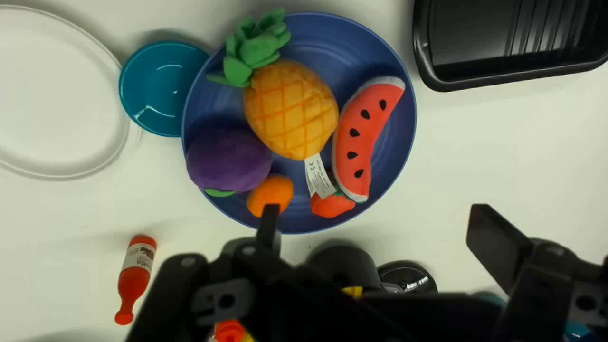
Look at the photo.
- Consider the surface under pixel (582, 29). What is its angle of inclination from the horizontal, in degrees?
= 15
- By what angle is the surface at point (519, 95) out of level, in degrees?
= 0
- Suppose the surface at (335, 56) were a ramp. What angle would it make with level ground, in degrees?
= 7
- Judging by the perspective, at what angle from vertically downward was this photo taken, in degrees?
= 31
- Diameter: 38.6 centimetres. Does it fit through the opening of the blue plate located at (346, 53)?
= No
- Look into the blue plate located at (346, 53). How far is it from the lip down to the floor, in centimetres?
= 2.5
